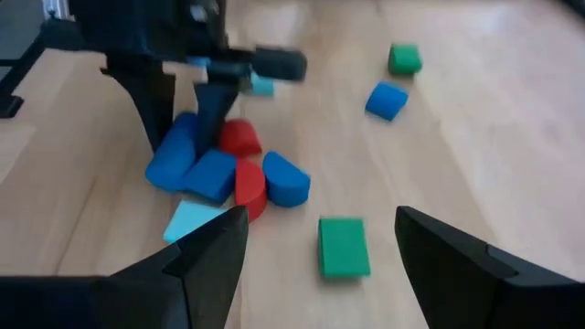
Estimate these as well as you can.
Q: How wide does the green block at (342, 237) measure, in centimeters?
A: 3 cm
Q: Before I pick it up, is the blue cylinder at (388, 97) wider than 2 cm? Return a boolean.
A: True
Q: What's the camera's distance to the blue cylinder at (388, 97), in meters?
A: 0.28 m
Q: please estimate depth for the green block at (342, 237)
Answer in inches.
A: 8 in
